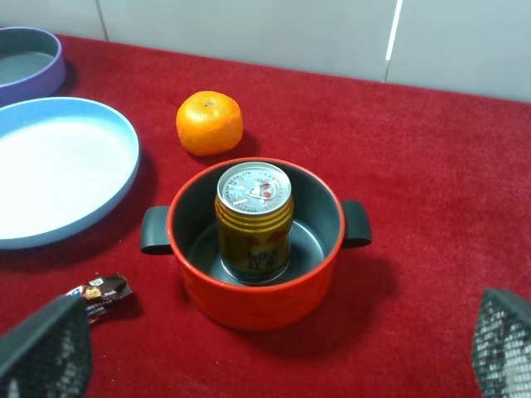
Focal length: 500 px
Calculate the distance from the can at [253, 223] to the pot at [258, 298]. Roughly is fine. 2 in
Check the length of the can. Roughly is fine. 4 in
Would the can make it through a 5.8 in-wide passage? yes
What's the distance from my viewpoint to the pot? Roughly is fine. 15 in
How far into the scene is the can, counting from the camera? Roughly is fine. 15 in
